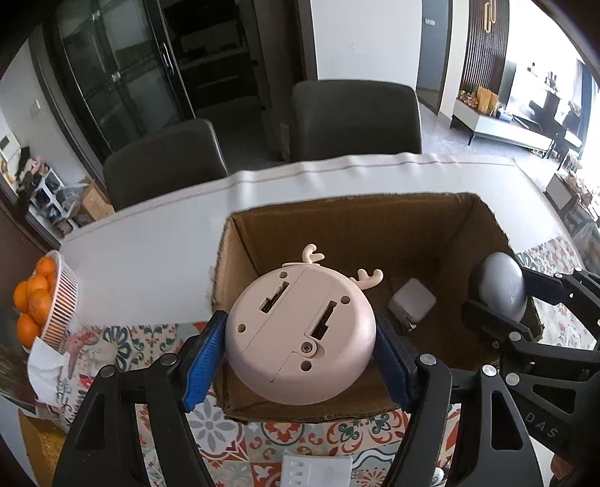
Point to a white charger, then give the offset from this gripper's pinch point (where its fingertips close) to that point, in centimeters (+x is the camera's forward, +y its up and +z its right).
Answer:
(413,302), offset (10.1, -1.8, 12.9)

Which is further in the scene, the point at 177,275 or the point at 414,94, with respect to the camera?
the point at 414,94

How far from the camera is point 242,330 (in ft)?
0.324

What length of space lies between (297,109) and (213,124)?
7.262ft

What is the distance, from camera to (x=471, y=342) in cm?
18.6

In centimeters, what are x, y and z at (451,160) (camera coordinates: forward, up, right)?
(43.1, 22.8, 37.2)

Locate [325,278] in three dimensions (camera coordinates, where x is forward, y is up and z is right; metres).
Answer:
(0.107, -0.011, 0.013)

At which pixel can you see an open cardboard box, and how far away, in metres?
(484,225), 0.162 metres

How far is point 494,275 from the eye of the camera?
105 millimetres

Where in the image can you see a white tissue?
(45, 371)

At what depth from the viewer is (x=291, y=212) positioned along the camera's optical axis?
17.2 centimetres

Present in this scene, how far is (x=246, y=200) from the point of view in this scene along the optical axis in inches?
15.87

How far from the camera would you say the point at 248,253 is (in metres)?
0.207

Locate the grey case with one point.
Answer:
(501, 289)

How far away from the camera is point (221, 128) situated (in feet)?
6.893

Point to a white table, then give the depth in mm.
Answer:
[150, 262], 355 mm

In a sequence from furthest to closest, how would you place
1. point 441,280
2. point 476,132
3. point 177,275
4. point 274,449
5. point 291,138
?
point 476,132 > point 291,138 > point 177,275 > point 441,280 > point 274,449

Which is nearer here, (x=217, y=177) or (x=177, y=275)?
(x=177, y=275)

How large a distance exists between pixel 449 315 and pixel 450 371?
21.9 centimetres

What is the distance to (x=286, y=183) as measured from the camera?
0.420 m

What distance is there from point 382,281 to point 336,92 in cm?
50.9
